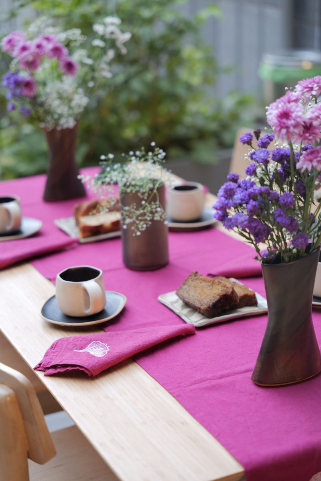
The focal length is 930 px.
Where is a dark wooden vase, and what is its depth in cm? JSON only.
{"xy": [147, 240], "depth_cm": 175.2}
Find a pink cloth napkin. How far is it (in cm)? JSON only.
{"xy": [104, 348], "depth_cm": 143.5}
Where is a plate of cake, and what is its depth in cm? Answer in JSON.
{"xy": [213, 300], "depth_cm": 153.2}
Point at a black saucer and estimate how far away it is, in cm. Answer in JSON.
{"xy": [86, 320], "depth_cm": 154.1}
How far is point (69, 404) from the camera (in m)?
1.331
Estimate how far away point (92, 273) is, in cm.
159.1
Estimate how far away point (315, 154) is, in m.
1.232
